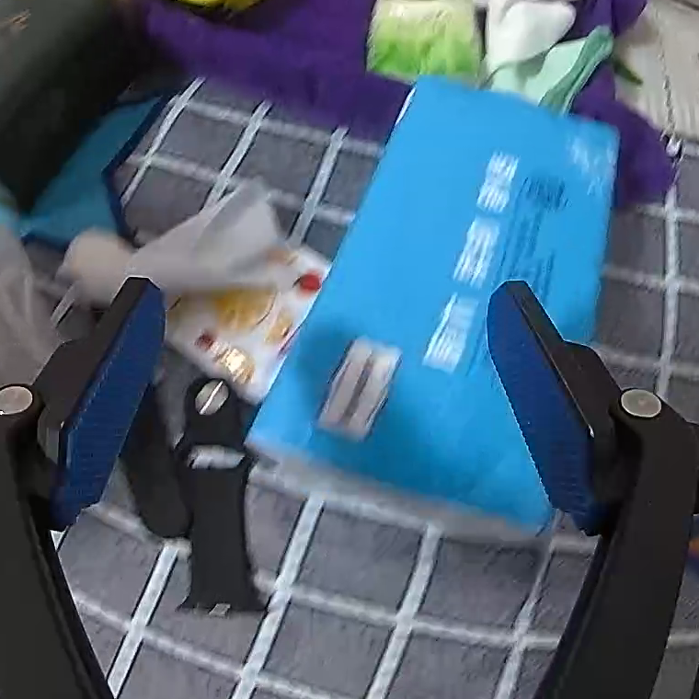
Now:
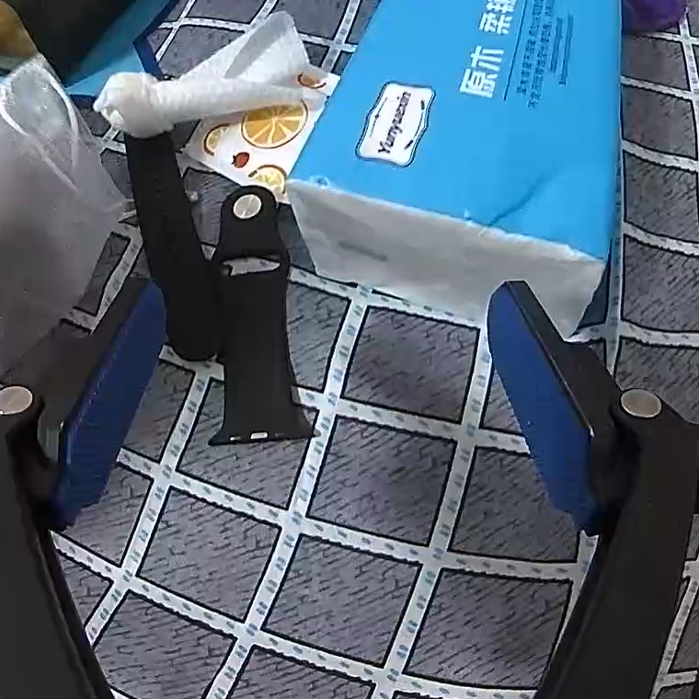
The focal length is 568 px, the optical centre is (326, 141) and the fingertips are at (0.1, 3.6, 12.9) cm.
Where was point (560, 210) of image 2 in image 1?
[508, 489]
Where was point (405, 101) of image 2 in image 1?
[369, 367]
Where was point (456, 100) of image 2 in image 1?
[419, 374]
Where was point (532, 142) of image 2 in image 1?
[489, 422]
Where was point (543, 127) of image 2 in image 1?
[502, 407]
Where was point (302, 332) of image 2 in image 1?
[260, 526]
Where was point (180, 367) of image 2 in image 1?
[149, 540]
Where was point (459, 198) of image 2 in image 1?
[412, 471]
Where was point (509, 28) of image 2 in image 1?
[486, 272]
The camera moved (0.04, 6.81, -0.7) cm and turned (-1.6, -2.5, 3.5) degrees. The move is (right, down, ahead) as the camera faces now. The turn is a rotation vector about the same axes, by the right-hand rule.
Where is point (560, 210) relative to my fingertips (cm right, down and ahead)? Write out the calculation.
Match in image 1: (508, 489)
Lens distortion: too large to triangulate
Depth by eye ≈ 13.3 cm
Right of the camera ≈ 5.9 cm
Down from the camera ≈ 1.7 cm
Offset = (right, down, depth) - fingertips = (5.9, 1.7, 13.3) - (0.1, 3.6, 12.9) = (5.8, -1.9, 0.4) cm
Between the fingers? no
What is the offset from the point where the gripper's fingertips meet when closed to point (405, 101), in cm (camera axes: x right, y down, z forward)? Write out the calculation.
Match in image 1: (369, 367)
Lens distortion: small
Without the rotation = (369, 367) rotated by (1.6, 2.5, -3.5) degrees = (407, 346)
Disparity in y = 346 - 101 = 245 px
Pixels from centre = 346 - 141 = 205 px
Depth = (focal length · move down - pixels from centre · move ahead) / disparity = (568 · 6.81 - 205 · (-0.7)) / 245 = (3868.08 - (-143.5)) / 245 = 4011.58 / 245 = 16.4 cm
Right of the camera = (x - centre x) · depth / focal length = (405 - 326) · 16.4 / 568 = 2.3 cm
Down from the camera = (y - centre y) · depth / focal length = (101 - 141) · 16.4 / 568 = -1.2 cm
Offset = (right, down, depth) - fingertips = (2.3, -1.2, 16.4) - (0.1, 3.6, 12.9) = (2.2, -4.8, 3.5) cm
Between the fingers? no
